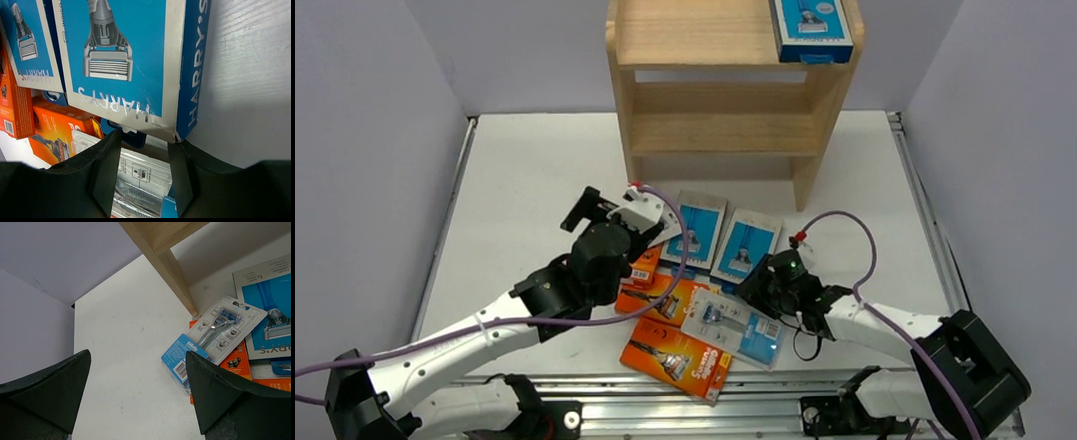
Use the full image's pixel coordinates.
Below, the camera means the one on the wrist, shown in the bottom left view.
(1) The gripper tips — how far from the Gillette blister pack near (213, 335)?
Solution: ~226 mm
